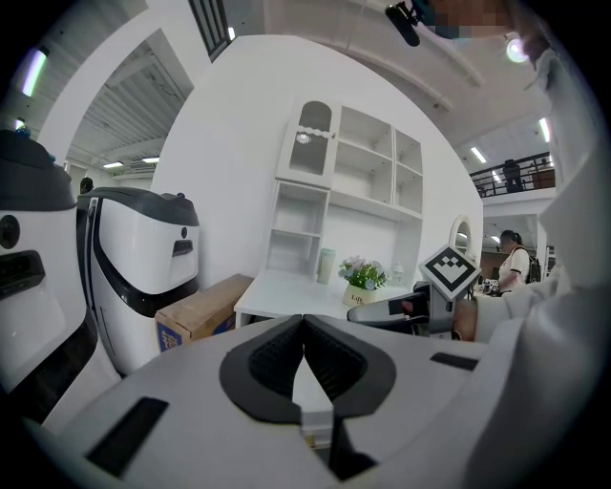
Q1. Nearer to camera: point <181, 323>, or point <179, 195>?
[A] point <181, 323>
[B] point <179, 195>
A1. A

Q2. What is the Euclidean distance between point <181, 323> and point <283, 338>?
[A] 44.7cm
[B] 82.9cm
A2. A

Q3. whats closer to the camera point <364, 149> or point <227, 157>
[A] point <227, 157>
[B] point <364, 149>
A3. B

